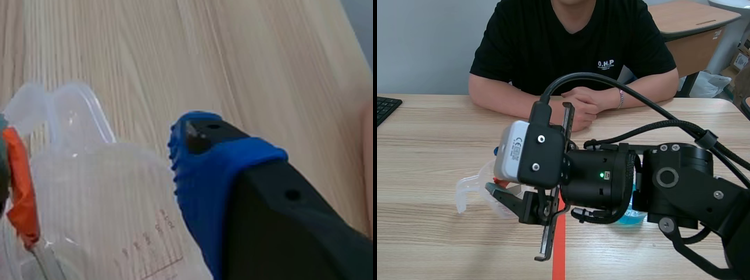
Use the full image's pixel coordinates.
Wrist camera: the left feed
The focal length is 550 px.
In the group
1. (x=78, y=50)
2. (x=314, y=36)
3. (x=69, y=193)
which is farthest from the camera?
(x=314, y=36)

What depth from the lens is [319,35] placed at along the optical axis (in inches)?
22.71

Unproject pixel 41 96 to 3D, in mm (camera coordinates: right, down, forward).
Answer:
(-65, -20, 238)

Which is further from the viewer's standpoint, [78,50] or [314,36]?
[314,36]

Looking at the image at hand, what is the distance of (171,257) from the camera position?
253 mm

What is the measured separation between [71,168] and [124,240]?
5.3cm

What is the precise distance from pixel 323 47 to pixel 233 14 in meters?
0.118

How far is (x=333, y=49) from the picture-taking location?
578 millimetres

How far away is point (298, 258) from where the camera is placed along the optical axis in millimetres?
69

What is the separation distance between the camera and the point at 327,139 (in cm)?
48.8

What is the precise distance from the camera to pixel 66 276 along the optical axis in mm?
284

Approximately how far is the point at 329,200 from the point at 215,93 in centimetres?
12.5

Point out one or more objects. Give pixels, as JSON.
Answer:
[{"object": "clear plastic measuring cup", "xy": [113, 267]}]

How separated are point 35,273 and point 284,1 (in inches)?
16.03

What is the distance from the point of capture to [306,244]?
0.067 metres

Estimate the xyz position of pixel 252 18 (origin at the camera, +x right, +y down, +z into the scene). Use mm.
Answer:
(63, -116, 521)

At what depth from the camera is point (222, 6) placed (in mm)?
503

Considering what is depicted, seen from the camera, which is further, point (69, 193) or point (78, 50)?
point (78, 50)
